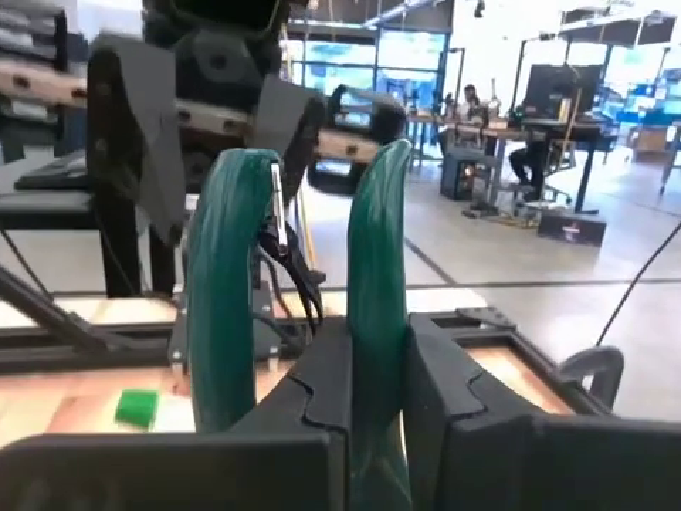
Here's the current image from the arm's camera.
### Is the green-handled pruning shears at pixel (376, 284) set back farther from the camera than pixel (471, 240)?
No.

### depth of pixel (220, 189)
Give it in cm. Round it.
10

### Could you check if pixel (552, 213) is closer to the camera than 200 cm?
No.

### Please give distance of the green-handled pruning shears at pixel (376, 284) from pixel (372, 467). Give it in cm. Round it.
4

